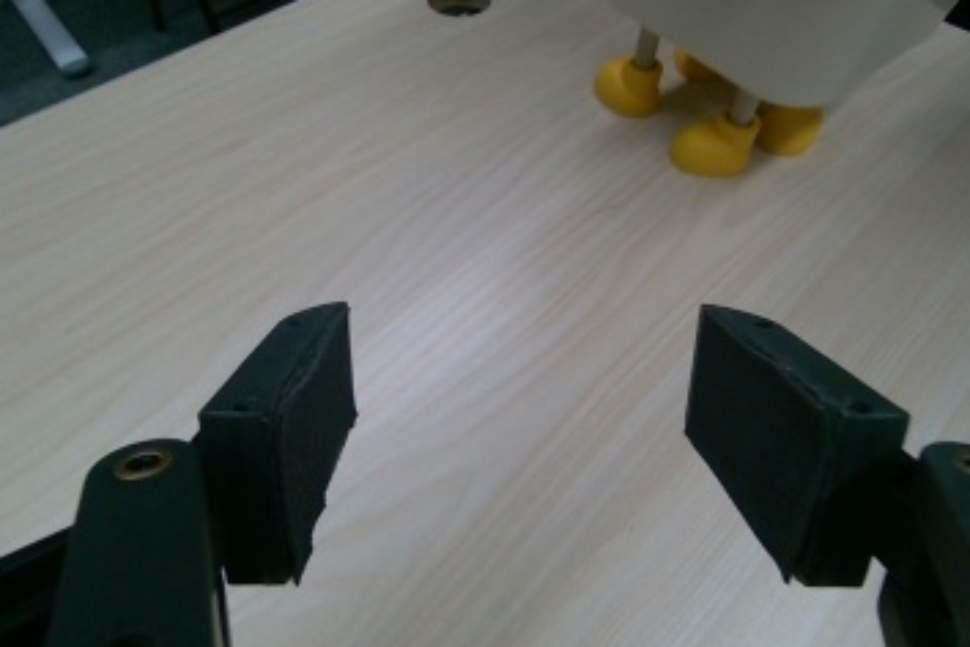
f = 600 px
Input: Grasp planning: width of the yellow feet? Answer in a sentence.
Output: I'd estimate 4.5 cm.
